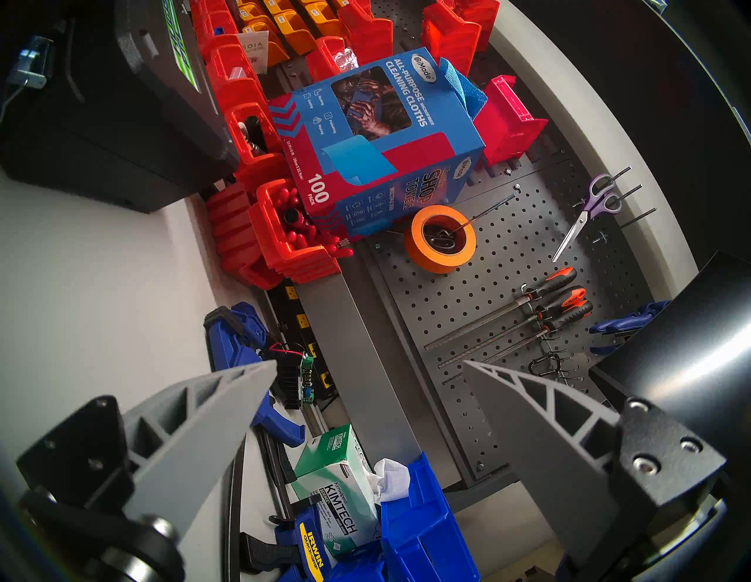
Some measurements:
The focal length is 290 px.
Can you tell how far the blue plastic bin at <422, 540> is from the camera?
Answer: 336 mm.
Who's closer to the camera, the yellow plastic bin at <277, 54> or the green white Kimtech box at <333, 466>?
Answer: The green white Kimtech box.
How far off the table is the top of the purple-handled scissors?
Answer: 650 mm.
